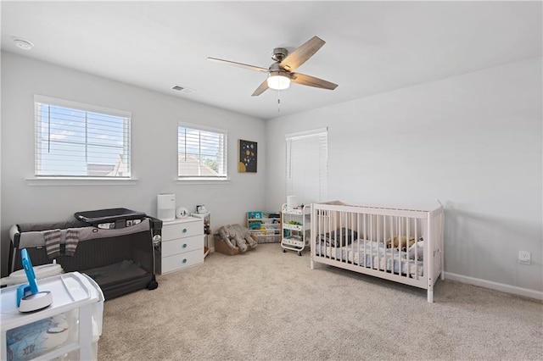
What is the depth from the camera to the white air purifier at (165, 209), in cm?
335.0
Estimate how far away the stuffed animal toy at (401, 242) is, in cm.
303.2
